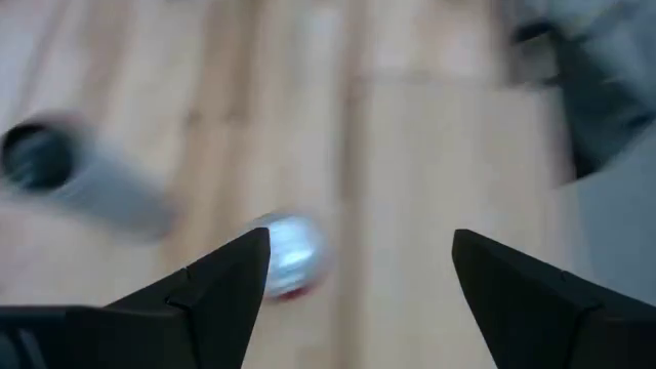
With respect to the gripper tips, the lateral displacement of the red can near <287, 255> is 3.9 cm to the left.
